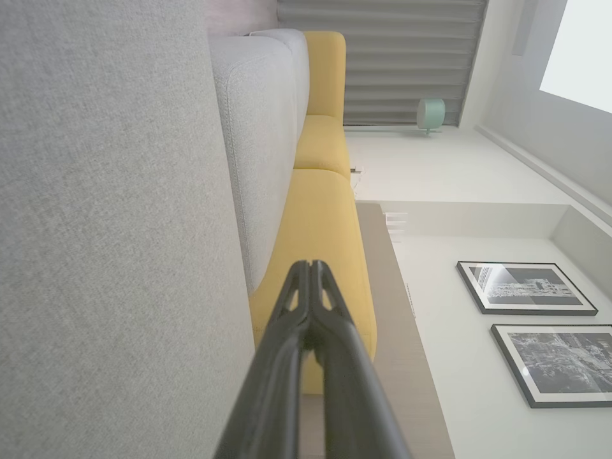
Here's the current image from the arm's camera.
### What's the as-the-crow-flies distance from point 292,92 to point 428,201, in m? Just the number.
1.24

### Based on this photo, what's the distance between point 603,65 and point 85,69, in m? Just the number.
3.15

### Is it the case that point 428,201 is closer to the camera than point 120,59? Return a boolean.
False

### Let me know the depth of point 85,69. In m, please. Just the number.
0.16

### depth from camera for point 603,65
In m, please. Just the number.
2.12

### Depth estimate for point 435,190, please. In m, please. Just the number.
2.23

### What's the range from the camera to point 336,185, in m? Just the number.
1.56

